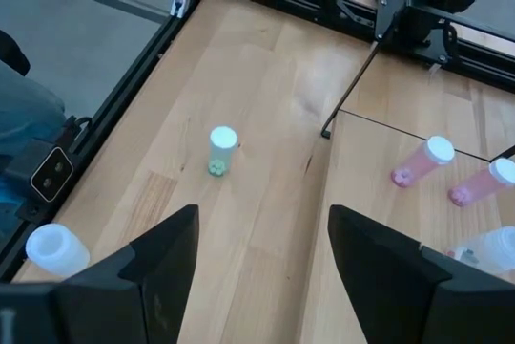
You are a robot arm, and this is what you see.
To get the white cap at x=504, y=170 out of the picture by the shortest sideways route, do I slide it left or right?

right

If air were blown at the white cap at x=504, y=170 from the photo's middle outward, which way would the white cap at x=504, y=170 be pushed, right or left?

right

